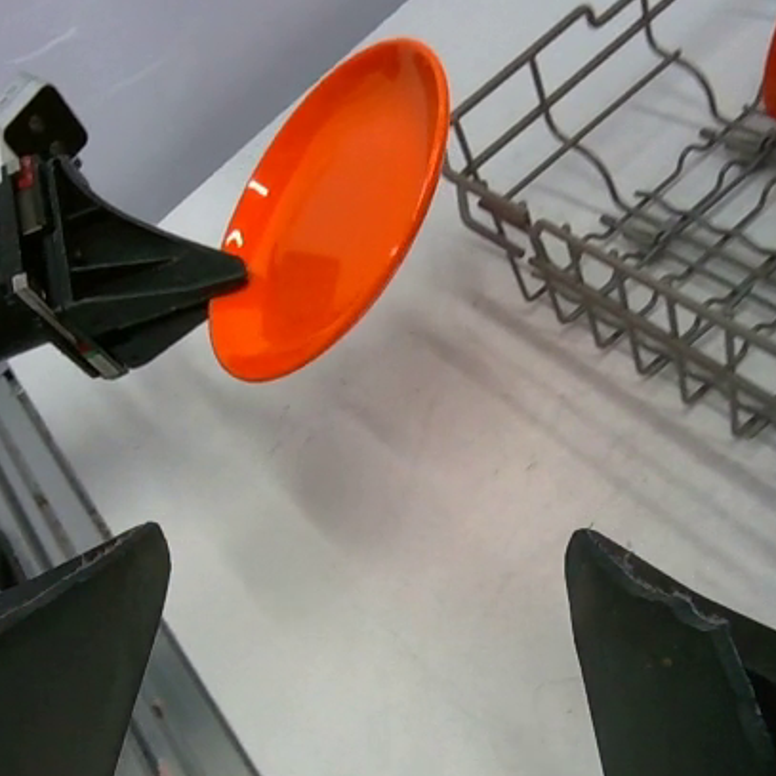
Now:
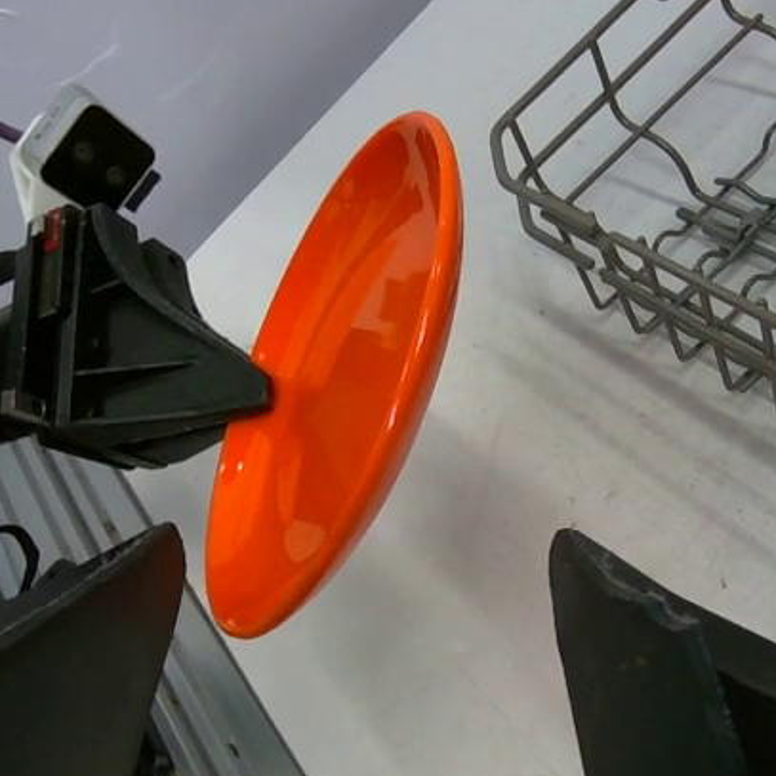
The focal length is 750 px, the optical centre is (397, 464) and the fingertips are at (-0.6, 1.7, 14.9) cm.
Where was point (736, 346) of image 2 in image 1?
[653, 331]
